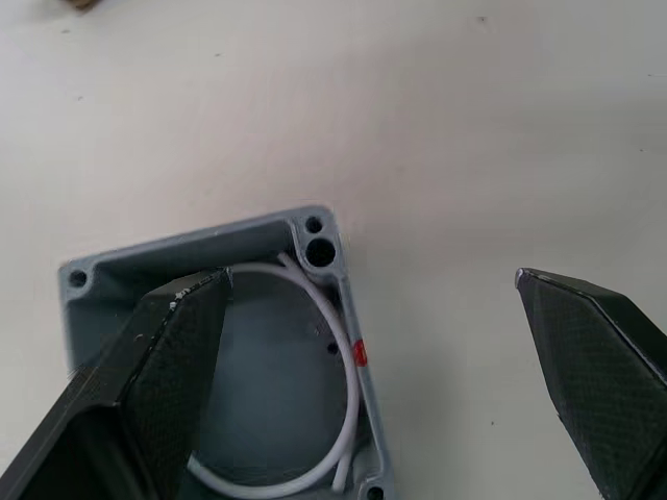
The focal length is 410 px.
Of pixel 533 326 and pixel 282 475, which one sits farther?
pixel 282 475

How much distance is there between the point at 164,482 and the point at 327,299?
0.066 metres

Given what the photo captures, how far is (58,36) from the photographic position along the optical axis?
16.0 centimetres

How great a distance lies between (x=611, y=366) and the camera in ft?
0.220

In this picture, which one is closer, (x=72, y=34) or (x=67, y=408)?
(x=67, y=408)

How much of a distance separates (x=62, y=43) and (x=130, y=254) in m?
0.109

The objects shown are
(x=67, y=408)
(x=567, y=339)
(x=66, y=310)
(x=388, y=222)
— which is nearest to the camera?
(x=67, y=408)

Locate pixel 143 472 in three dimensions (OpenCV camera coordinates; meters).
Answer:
(-0.027, 0.033, 0.059)

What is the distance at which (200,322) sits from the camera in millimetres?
80

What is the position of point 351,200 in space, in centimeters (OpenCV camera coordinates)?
(0.7, -1.7, 14.9)

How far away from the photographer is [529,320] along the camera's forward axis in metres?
0.097

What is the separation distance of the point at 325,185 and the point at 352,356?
64 millimetres

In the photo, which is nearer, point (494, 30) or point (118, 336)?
point (118, 336)

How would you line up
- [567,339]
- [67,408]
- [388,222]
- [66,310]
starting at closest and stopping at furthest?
[67,408] < [567,339] < [66,310] < [388,222]

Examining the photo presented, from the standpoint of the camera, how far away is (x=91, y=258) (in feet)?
0.347

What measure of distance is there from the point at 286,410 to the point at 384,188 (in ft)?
0.271

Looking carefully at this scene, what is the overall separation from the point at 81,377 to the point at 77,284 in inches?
2.25

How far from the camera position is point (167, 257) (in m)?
0.110

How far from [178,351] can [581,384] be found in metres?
0.073

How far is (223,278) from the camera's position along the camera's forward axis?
0.335 ft

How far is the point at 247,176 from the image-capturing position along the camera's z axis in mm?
149

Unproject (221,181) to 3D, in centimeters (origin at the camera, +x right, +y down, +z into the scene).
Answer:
(-4.0, -2.4, 14.8)

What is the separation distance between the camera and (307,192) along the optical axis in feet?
0.491
